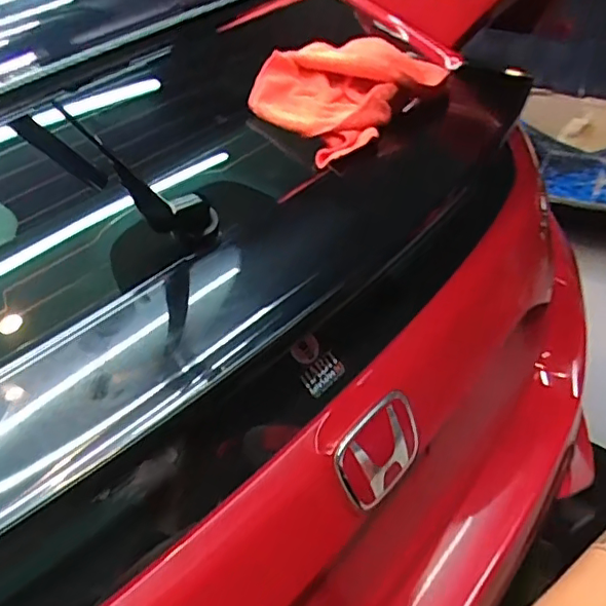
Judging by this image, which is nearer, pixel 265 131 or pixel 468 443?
pixel 265 131

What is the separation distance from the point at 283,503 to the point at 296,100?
0.438m

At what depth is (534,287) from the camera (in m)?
1.256

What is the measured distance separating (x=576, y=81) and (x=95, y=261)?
4.976 ft

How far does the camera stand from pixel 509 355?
932 mm

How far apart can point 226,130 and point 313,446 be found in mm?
384

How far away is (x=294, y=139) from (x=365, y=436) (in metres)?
0.321

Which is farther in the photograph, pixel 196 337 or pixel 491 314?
pixel 491 314

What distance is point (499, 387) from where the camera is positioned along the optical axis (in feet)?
3.083

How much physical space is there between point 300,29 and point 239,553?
865 millimetres

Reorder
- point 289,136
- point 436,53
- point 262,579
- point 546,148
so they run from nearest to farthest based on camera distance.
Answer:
point 262,579 → point 289,136 → point 436,53 → point 546,148

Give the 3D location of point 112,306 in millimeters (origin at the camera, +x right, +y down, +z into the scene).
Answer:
(-151, 3, 467)

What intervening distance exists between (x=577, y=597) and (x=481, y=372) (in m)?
0.638

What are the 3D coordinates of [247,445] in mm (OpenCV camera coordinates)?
(-72, 182, 756)

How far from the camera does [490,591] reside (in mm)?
800

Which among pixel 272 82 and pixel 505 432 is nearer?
pixel 272 82

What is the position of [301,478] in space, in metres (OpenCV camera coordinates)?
(-0.001, 0.150, 0.505)

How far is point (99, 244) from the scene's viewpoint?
0.521 meters

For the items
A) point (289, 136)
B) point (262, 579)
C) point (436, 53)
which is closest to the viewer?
point (262, 579)

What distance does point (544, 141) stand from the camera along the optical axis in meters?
1.857

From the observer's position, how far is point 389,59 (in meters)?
0.637

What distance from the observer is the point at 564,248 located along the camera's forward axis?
4.063ft

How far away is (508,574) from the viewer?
2.667 ft
